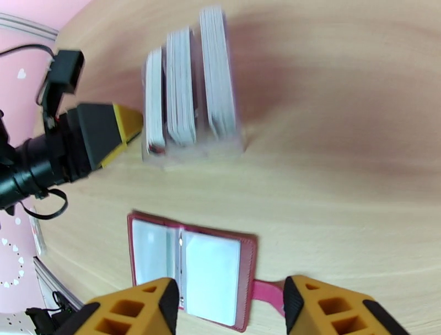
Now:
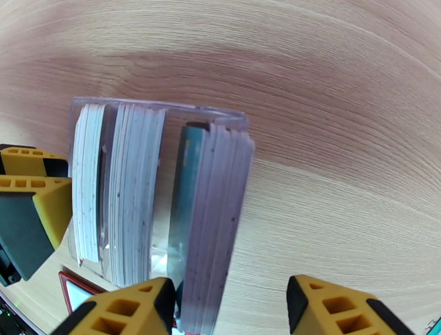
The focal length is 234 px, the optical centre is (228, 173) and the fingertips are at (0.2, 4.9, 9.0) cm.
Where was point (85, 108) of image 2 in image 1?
[150, 54]
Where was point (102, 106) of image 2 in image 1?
[159, 47]
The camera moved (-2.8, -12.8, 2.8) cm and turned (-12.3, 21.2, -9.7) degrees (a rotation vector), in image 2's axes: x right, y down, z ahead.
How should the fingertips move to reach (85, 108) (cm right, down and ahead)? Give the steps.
Same point in image 1: (150, 54)
Lens distortion: too large to triangulate
Estimated depth ≈ 9.2 cm
Right of the camera ≈ -6.8 cm
Down from the camera ≈ -3.1 cm
From the fingertips = (right, down, depth) − fingertips = (-6.8, -3.1, 9.2) − (0.2, 4.9, 9.0) = (-7.0, -8.0, 0.2) cm
Is that point where the fingertips would close? no
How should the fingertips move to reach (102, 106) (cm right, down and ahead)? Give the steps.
Same point in image 1: (159, 47)
Lens distortion: too large to triangulate
Estimated depth ≈ 9.3 cm
Right of the camera ≈ -5.9 cm
Down from the camera ≈ -3.1 cm
From the fingertips = (right, down, depth) − fingertips = (-5.9, -3.1, 9.3) − (0.2, 4.9, 9.0) = (-6.1, -8.0, 0.3) cm
Is that point where the fingertips would close? no
